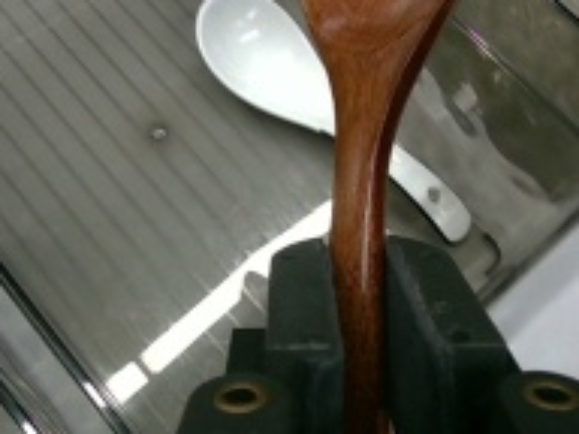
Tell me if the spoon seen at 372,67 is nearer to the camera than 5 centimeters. No.
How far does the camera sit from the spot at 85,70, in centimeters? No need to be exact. It's about 27 centimeters away.
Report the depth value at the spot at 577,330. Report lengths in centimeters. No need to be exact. Approximately 25 centimeters.
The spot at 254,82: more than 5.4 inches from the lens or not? Yes.
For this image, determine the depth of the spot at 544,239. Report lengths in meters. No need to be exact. I'd say 0.26 meters.
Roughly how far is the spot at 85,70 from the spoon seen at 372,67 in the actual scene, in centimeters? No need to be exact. roughly 20 centimeters
